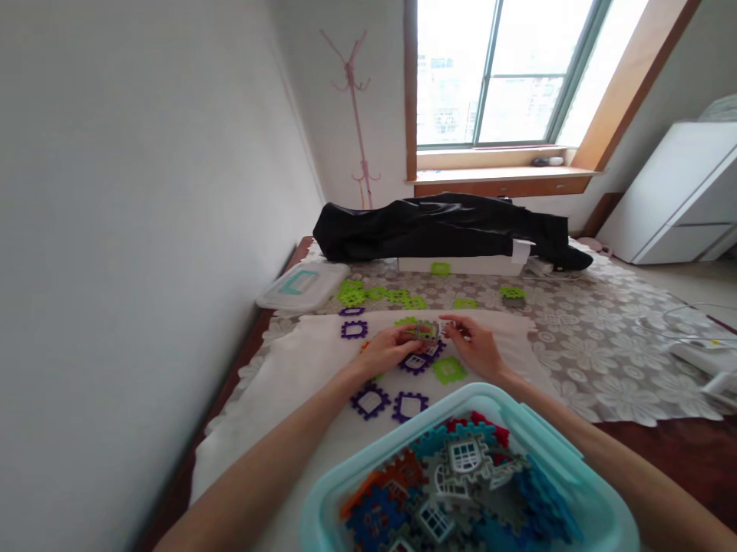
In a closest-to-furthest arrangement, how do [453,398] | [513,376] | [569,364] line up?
[453,398], [513,376], [569,364]

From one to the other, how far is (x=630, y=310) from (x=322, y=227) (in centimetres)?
83.6

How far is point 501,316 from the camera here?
1.703 ft

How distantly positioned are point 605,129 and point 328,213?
7.689 feet

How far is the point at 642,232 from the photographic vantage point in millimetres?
1673

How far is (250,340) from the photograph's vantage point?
570 millimetres

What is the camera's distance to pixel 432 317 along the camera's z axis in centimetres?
52.0

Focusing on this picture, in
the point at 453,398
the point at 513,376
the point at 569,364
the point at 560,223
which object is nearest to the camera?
the point at 453,398

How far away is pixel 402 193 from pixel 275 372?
5.617 ft

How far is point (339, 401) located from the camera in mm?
361

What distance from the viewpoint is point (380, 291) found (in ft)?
2.130

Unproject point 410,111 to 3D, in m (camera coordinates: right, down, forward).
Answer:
(0.246, -1.292, 1.385)

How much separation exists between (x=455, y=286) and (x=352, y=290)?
278 mm

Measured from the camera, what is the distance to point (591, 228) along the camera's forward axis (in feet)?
7.553

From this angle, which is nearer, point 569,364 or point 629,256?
point 569,364

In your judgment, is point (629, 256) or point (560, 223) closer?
point (560, 223)

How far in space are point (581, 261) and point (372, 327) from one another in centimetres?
62.5

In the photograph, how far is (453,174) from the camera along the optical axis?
1.897 meters

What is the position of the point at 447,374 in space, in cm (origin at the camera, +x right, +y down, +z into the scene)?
(14.0, 23.1, 42.2)

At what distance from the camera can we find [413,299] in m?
0.603

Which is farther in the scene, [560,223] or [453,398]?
[560,223]

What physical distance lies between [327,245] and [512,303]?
0.548m

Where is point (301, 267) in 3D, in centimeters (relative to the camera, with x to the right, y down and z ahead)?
(-20.3, -3.4, 78.4)
